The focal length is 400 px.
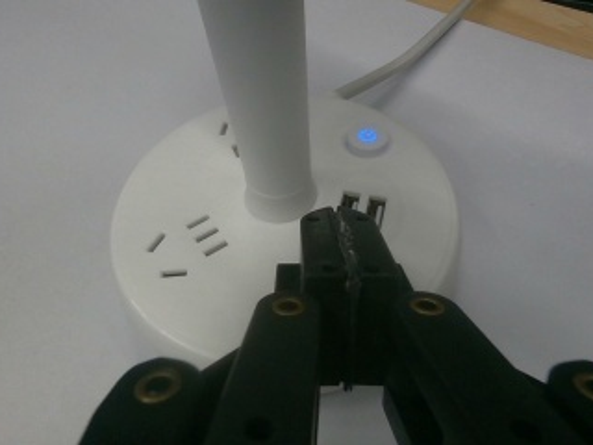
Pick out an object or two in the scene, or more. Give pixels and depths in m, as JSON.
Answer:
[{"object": "lit blue button", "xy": [365, 139], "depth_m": 0.147}]

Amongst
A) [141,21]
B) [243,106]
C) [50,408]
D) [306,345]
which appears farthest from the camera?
[141,21]

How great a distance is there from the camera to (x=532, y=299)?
140mm

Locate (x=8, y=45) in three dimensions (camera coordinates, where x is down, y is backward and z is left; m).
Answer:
(-0.121, -0.272, 0.198)

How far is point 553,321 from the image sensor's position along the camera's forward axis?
0.443 ft

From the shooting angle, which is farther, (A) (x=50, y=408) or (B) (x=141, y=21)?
(B) (x=141, y=21)

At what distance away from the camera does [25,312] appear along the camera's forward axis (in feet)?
0.485

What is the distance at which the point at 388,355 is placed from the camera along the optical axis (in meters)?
0.078

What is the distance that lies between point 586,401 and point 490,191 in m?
0.130

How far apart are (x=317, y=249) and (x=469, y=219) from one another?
0.100 meters

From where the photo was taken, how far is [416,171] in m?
0.139

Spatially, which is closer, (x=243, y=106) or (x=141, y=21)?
(x=243, y=106)

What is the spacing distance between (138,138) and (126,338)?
108mm

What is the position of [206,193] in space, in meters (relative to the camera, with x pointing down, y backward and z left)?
(-0.010, -0.138, 0.031)

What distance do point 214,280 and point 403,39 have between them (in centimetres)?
20.4

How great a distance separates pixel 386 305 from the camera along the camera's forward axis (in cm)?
7.7

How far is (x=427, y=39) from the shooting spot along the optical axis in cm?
23.6

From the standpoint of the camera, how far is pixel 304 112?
105 mm
